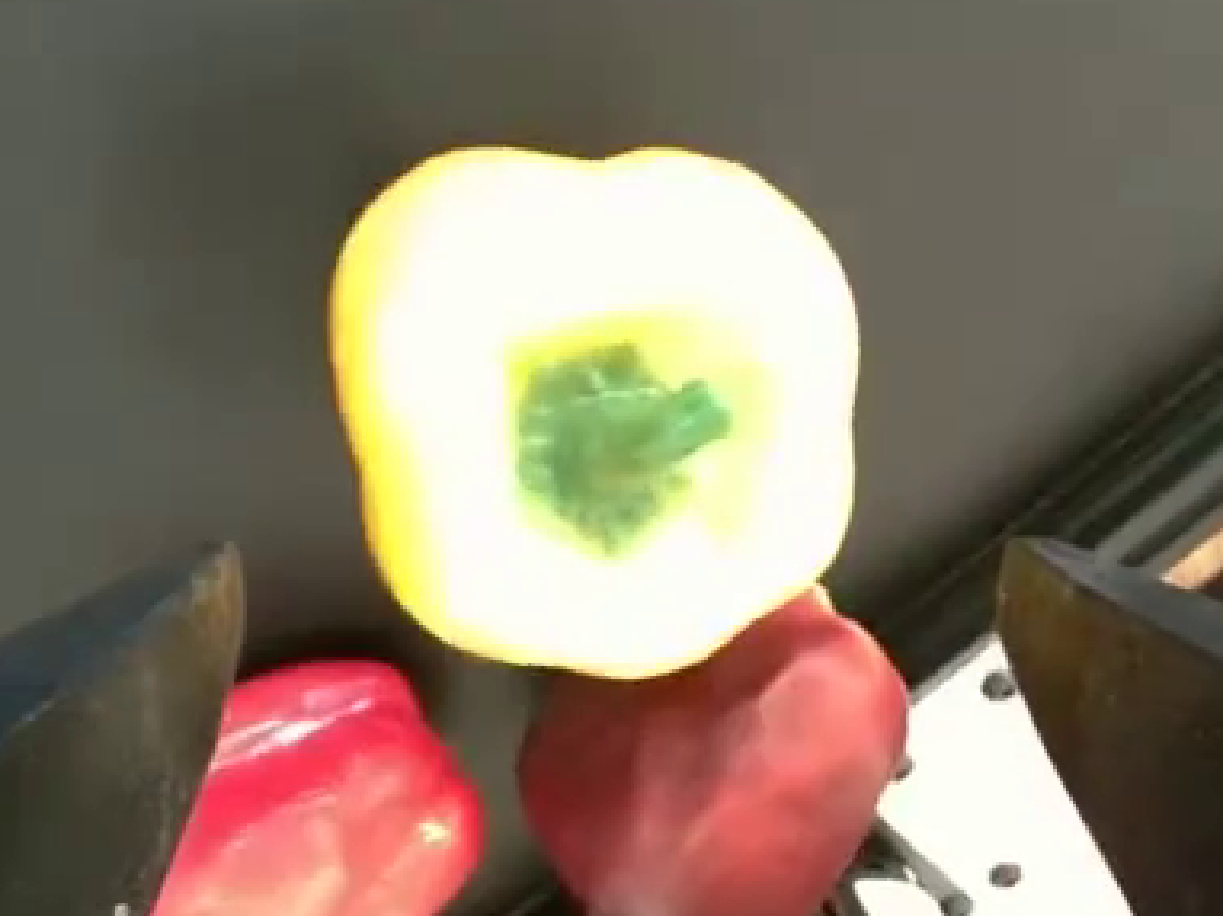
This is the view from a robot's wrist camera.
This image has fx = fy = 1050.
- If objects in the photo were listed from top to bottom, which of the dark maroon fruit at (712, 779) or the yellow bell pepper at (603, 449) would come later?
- The dark maroon fruit.
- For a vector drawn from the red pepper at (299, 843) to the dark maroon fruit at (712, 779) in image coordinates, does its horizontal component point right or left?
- Right.
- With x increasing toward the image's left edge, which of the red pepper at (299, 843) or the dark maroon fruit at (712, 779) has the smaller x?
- The dark maroon fruit.
